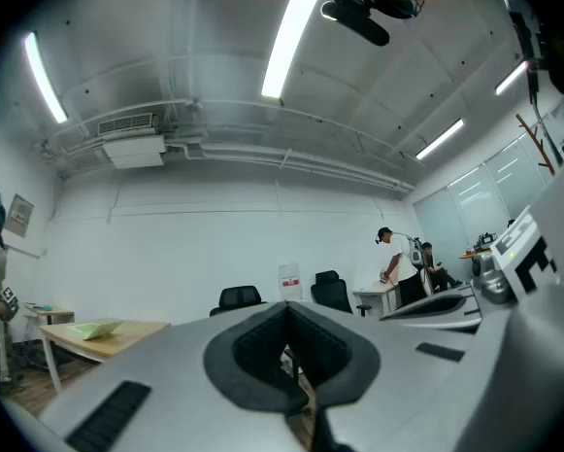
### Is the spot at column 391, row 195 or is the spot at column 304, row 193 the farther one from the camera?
the spot at column 391, row 195

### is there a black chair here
yes

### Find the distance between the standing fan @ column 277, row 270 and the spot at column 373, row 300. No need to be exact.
There isn't a standing fan in this view.

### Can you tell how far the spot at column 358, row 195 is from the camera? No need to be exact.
2.8 m

